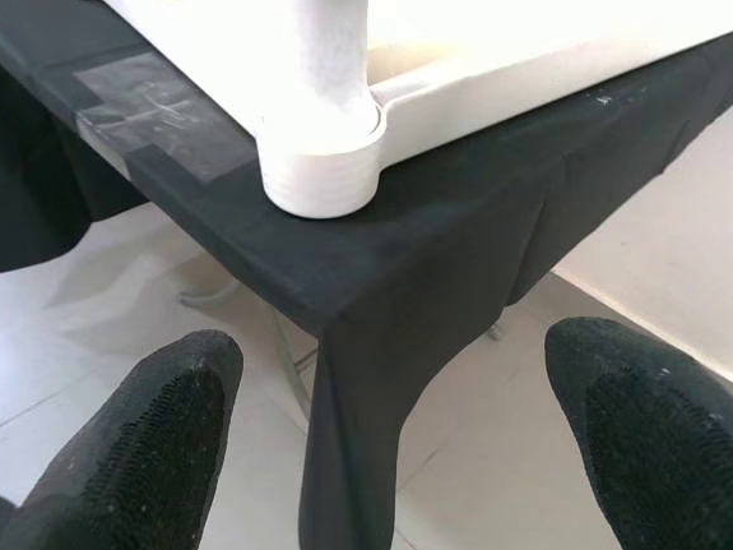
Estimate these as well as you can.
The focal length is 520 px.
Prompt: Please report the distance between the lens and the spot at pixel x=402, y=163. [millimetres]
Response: 285 millimetres.

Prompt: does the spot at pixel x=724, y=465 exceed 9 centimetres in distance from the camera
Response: No.

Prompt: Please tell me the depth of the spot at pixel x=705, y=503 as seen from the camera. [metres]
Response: 0.062 metres.

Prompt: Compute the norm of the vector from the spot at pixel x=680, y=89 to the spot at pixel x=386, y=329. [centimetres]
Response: 33.5 centimetres.

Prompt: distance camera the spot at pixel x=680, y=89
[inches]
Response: 16.0 inches.

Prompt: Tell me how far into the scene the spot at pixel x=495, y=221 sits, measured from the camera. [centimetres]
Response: 28.0 centimetres.

